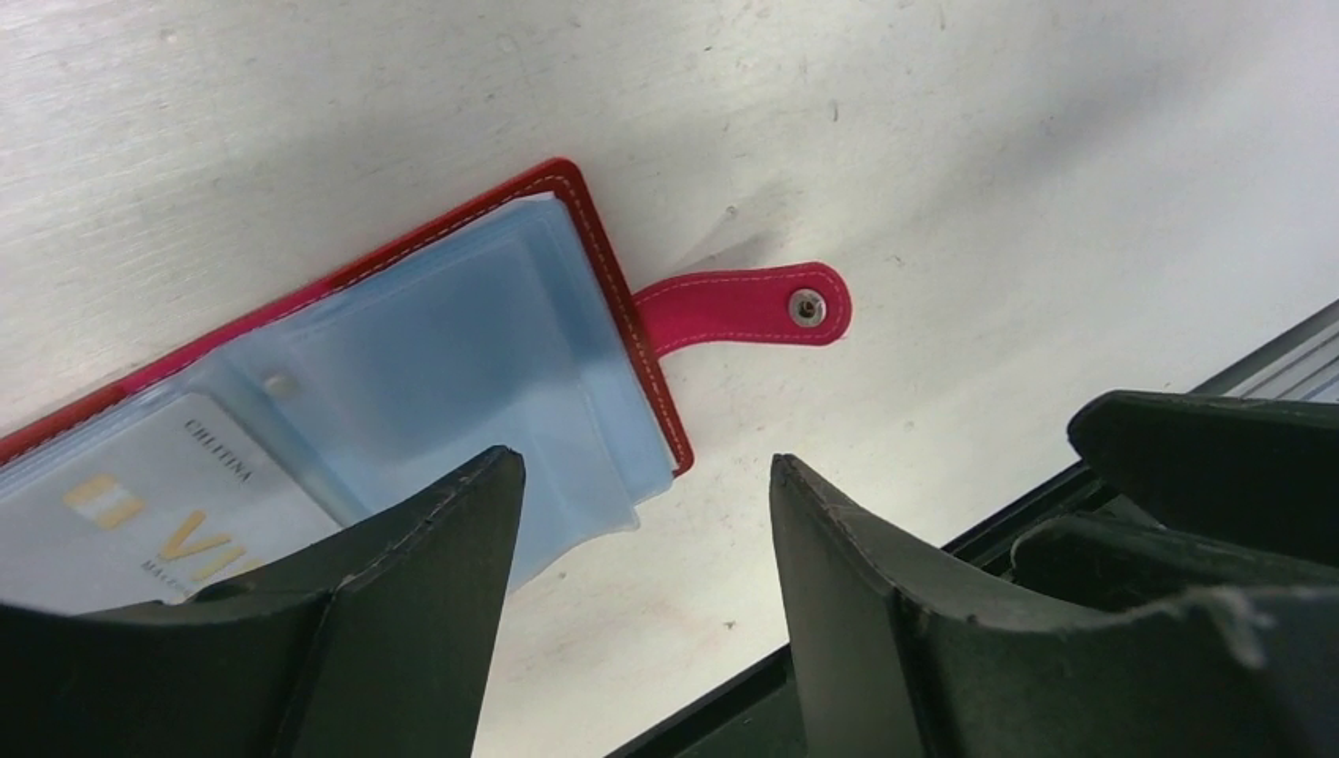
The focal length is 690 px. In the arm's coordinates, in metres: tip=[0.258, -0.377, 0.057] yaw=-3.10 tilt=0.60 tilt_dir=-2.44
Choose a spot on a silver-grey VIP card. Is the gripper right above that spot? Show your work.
Silver-grey VIP card: pixel (165, 506)
Going straight down, the gripper lands at: (583, 393)
Error right in the picture ≈ -0.094 m
Error up in the picture ≈ -0.004 m
Picture right, in the arm's axes = (cos(yaw), sin(yaw)) = (cos(-3.10), sin(-3.10)) = (-0.999, -0.042)
Picture up, in the arm's axes = (-sin(yaw), cos(yaw)) = (0.042, -0.999)
Move = error right · picture right + error up · picture up = -0.094 · (-0.999, -0.042) + (-0.004) · (0.042, -0.999) = (0.094, 0.008) m
New position = tip + move = (0.258, -0.377) + (0.094, 0.008) = (0.352, -0.369) m
Distance to move = √(0.094² + 0.008²) = 0.094 m
Lined up (within 0.02 m)? 0.094 ≥ 0.02, so no
